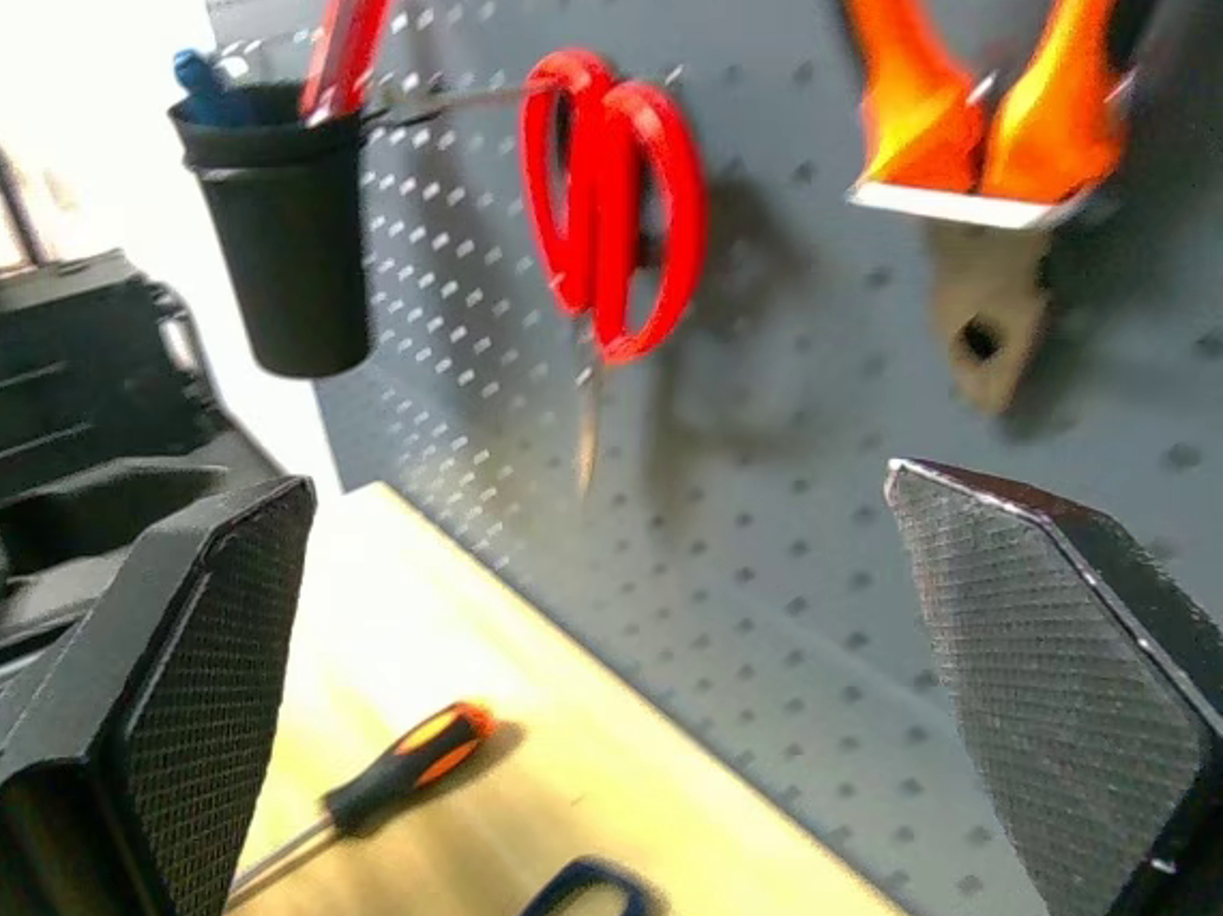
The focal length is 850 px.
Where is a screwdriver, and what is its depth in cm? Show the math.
Location: (434, 747)
Edge pixels: (340, 785), (372, 828)
Size in the image = √((372 - 340)² + (828 - 785)²) = 54 px
Physical size ≈ 2.3 cm
Distance from the camera = focal length × physical size / size in the image = 850 × 2.3 / 54 = 36.2 cm
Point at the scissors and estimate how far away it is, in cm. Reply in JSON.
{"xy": [625, 123], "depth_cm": 22.2}
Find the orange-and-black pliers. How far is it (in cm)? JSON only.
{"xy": [1048, 144], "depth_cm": 15.0}
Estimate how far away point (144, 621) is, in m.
0.07
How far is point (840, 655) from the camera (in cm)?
29.4
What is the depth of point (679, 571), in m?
0.36
